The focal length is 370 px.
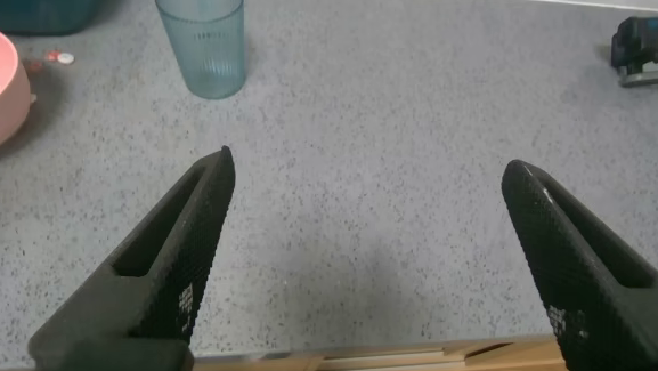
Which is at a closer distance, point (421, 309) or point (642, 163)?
point (421, 309)

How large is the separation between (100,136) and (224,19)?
181 millimetres

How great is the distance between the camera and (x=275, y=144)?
414 mm

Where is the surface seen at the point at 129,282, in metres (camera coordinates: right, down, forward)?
(-0.039, 0.019, 0.073)

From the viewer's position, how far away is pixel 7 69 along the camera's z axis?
0.372 metres

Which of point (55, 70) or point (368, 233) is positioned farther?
point (55, 70)

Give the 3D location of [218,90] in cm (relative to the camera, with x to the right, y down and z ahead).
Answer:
(-12.8, -10.9, 43.0)

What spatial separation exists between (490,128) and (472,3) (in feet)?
0.935

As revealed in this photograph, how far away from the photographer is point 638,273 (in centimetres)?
7.7

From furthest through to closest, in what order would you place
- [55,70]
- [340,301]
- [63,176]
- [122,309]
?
[55,70], [63,176], [340,301], [122,309]

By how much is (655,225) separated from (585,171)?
91mm

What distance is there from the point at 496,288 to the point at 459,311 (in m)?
0.047

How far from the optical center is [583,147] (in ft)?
1.521

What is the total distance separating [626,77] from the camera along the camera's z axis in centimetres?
53.3

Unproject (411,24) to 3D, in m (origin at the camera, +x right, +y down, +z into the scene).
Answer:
(0.127, -0.248, 0.566)

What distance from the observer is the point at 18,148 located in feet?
1.234

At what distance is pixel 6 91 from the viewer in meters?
0.326

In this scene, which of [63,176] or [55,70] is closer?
[63,176]

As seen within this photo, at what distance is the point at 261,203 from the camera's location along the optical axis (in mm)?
372

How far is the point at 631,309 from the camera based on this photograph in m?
0.069

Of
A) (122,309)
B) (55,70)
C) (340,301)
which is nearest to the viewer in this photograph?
(122,309)

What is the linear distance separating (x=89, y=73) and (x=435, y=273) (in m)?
0.450

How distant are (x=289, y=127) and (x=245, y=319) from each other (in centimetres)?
21.5
